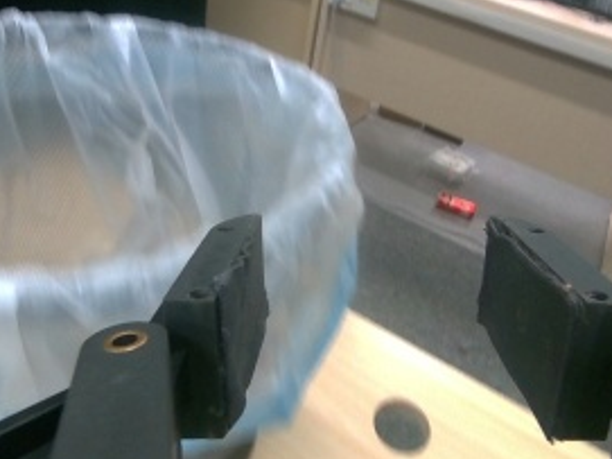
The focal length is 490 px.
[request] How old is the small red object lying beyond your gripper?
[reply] I can't tell its age from the photo.
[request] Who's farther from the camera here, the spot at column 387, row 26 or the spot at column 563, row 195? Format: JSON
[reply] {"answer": "spot at column 563, row 195"}
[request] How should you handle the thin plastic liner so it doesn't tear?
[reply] Grip it gently and avoid snagging it.
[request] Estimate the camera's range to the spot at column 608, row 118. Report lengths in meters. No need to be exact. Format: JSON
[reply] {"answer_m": 1.2}
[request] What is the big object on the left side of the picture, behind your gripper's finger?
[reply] It's a mesh bin lined with a translucent plastic bag.
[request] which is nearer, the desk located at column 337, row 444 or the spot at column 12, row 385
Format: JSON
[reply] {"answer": "spot at column 12, row 385"}
